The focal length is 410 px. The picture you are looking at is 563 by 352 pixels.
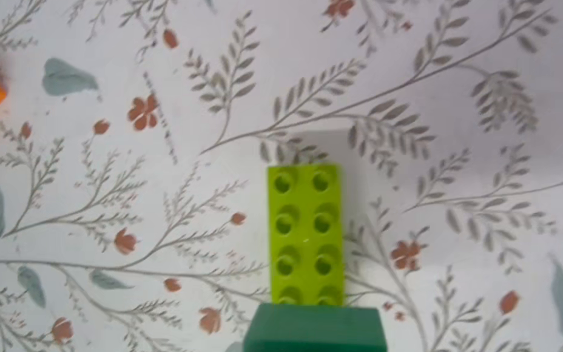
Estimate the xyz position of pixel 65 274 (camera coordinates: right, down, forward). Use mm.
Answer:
(-110, 47, 218)

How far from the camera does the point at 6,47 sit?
23.2 centimetres

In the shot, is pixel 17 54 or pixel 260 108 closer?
pixel 260 108

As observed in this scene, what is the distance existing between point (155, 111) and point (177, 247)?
6.4 cm

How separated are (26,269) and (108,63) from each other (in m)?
0.11

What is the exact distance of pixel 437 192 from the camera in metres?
0.18

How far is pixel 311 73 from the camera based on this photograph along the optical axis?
197 millimetres

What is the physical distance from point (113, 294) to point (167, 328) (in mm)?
32

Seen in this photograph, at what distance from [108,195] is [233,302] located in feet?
0.27

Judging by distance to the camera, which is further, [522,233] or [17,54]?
[17,54]

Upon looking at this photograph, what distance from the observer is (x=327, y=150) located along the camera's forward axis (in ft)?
0.64

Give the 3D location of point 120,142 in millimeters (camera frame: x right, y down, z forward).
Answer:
(-81, -16, 215)

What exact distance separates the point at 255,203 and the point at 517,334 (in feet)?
0.43

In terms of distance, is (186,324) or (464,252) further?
(186,324)

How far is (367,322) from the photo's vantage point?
91 millimetres

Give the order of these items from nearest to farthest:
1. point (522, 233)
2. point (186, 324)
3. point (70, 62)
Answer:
point (522, 233), point (186, 324), point (70, 62)

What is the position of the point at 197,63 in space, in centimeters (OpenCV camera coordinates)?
(-4.1, -5.3, 20.9)

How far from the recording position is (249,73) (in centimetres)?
20.3

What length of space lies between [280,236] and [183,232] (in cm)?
5.8

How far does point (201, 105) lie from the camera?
207 mm

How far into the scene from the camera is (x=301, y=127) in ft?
0.65

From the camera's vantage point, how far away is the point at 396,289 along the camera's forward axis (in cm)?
18.4

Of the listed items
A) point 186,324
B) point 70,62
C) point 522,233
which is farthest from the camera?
point 70,62
